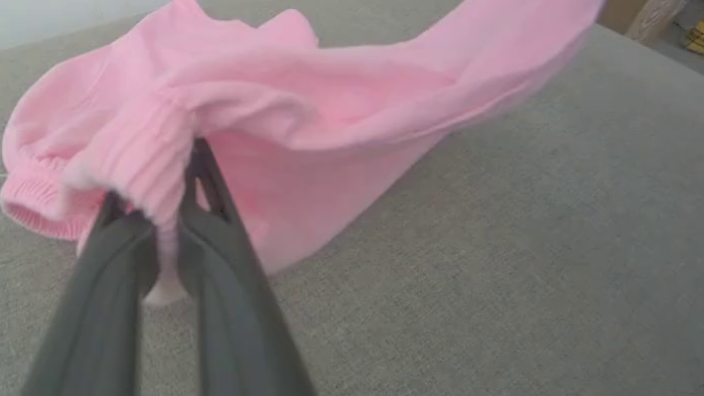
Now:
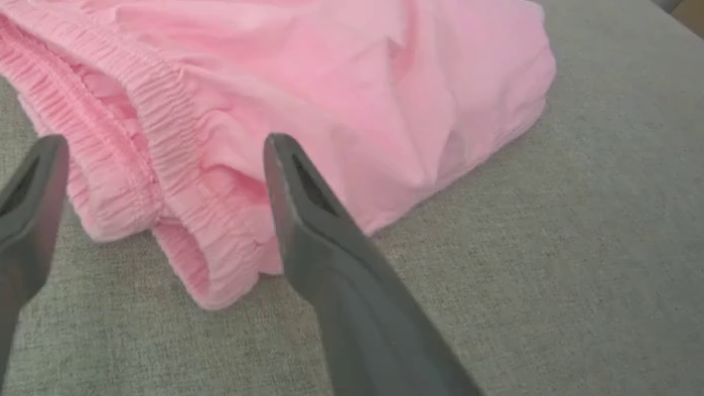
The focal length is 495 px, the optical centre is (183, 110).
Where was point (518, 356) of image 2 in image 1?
[450, 367]
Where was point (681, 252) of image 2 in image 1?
[551, 220]
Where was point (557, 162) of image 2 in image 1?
[440, 183]
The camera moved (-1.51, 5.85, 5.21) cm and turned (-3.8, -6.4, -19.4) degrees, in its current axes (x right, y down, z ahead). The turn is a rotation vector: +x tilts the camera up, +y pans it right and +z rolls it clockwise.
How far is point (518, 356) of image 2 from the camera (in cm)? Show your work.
Same point in image 1: (450, 367)
Lens distortion: too large to triangulate
Depth ≈ 17.7 cm
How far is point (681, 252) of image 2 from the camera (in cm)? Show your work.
Same point in image 1: (551, 220)
Lens distortion: too large to triangulate
Depth ≈ 23.1 cm
